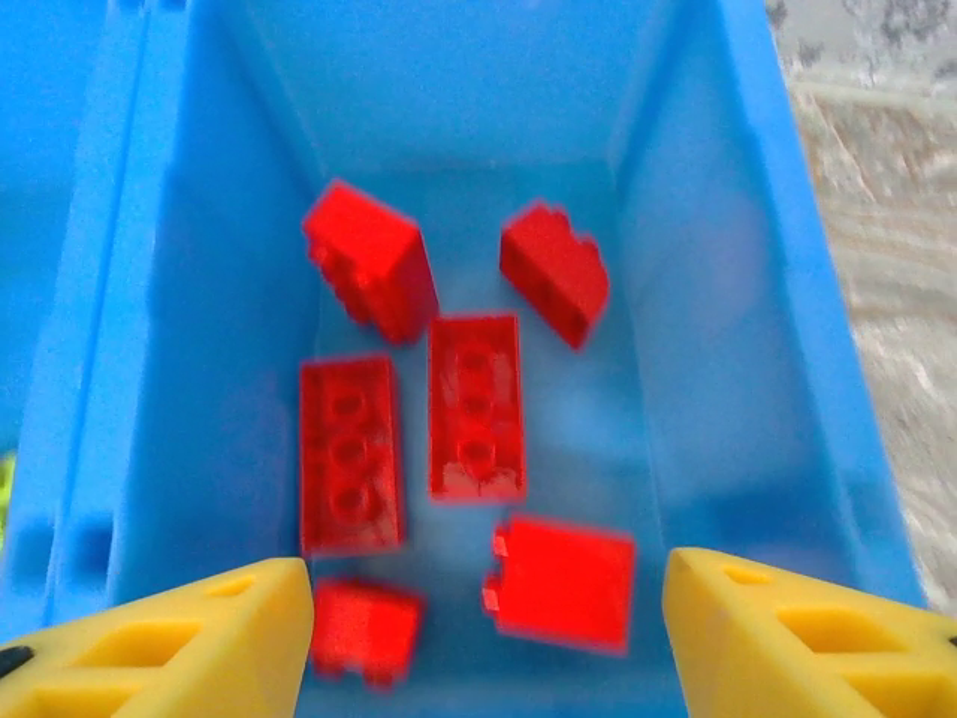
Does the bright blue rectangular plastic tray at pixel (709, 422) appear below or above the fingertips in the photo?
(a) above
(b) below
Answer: a
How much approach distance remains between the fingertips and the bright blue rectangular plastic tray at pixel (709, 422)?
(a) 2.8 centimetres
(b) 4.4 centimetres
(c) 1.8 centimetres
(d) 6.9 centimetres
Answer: d
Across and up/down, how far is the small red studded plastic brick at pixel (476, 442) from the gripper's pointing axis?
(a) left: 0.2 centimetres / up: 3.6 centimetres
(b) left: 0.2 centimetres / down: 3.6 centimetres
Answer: b
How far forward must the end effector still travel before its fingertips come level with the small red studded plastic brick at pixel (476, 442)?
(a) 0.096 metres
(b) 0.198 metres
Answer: a
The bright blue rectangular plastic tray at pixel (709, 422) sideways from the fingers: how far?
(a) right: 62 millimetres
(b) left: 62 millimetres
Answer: a
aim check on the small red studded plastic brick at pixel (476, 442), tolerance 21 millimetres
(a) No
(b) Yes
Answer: a
